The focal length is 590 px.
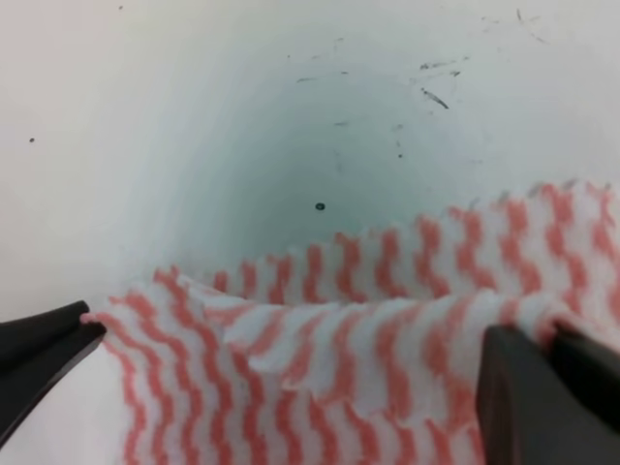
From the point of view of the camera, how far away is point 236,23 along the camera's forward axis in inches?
10.72

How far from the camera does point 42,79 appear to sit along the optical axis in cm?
31.4

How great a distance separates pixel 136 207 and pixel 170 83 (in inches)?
2.43

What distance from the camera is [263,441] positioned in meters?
0.17

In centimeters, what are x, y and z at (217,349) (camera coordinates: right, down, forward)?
(-2.6, 3.1, 18.4)

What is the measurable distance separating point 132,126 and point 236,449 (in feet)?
0.55

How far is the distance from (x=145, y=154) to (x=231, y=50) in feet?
0.20

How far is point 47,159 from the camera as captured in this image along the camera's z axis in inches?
11.64

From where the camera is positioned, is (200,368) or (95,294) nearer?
(200,368)

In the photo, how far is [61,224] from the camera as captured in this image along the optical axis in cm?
28.0

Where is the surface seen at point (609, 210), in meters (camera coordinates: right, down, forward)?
(0.098, -0.012, 0.189)

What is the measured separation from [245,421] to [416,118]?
0.417 feet

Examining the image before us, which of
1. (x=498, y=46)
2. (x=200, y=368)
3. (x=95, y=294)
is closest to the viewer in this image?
(x=200, y=368)

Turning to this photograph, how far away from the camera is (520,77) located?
213 millimetres

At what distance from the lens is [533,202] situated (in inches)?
7.84

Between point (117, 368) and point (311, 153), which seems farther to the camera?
point (311, 153)

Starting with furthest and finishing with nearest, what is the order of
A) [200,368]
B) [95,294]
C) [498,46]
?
[95,294], [498,46], [200,368]

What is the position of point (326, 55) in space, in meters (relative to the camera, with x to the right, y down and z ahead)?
(0.012, -0.081, 0.248)

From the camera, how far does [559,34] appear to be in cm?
21.2

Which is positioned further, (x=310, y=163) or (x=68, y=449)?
(x=310, y=163)

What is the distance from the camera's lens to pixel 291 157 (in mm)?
241

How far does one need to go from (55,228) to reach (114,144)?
48mm

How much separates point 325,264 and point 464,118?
7.4cm
